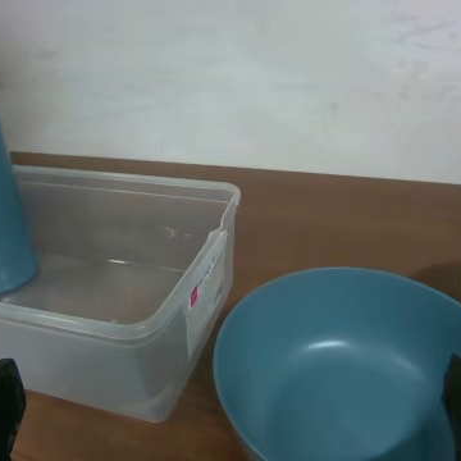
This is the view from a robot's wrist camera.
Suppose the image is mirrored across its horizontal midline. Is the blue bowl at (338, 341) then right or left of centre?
right

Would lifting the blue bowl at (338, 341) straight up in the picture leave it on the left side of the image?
no

